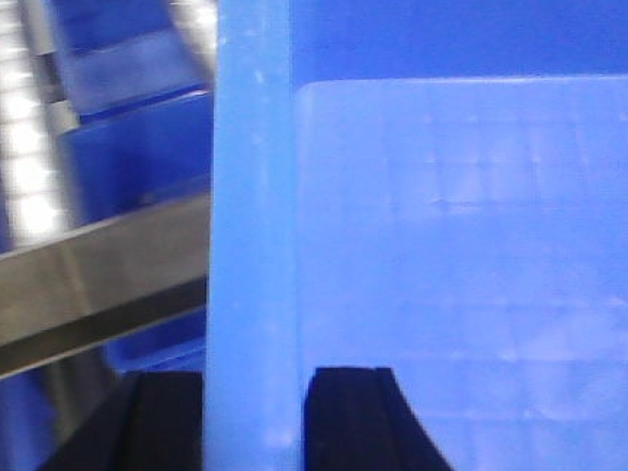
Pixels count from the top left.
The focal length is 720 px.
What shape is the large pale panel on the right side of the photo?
It looks like a flat rectangle with a rounded top left corner.
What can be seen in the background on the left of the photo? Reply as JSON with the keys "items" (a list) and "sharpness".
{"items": ["blue surfaces", "a grey beam", "a shiny pale strip"], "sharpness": "blurry"}
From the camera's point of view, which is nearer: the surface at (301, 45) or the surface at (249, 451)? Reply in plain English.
Of the surface at (301, 45) and the surface at (249, 451), the lower depth value goes to the surface at (249, 451).
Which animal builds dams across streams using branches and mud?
The beaver
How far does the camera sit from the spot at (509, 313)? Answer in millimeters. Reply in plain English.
The distance from the camera to the spot at (509, 313) is 291 mm.
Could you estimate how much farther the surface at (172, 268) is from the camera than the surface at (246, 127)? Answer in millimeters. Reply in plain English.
The surface at (172, 268) sits deeper in the scene than the surface at (246, 127), by 250 mm.
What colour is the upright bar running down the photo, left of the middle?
Bright blue
